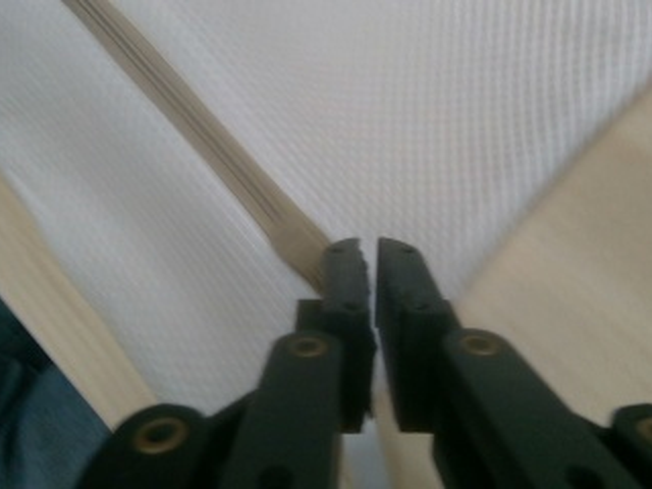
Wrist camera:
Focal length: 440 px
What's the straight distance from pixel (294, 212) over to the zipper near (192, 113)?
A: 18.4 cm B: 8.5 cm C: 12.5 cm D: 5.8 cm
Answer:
D
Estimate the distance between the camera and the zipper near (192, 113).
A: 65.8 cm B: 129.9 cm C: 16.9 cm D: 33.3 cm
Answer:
C
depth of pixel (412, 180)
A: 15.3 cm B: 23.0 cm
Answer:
A
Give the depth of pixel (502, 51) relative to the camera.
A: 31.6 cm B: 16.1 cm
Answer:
B
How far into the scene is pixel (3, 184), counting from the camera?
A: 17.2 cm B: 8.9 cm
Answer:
A
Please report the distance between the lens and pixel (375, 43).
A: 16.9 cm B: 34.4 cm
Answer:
A
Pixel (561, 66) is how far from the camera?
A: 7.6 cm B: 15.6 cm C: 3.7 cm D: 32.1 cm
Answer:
B
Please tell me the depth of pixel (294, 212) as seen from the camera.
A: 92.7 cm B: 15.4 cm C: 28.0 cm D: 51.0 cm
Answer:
B
